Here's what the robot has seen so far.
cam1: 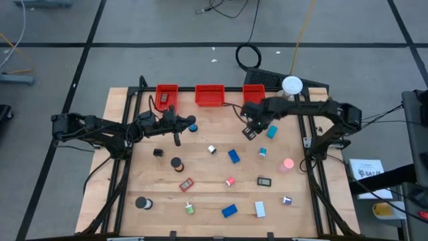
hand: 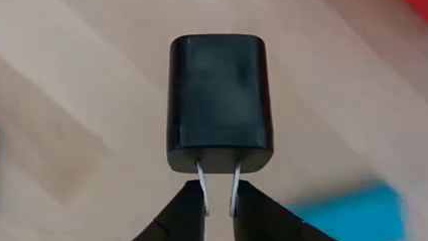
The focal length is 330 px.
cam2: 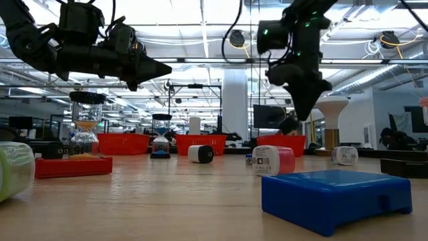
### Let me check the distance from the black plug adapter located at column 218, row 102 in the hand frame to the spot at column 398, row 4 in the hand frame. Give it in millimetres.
Around 138 mm

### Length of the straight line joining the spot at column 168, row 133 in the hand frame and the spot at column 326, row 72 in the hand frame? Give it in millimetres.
Around 119 mm

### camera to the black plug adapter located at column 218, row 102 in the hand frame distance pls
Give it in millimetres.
Around 91 mm

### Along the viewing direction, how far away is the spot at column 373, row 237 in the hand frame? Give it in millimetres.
Around 178 mm

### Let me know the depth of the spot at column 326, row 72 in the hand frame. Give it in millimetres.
Around 181 mm

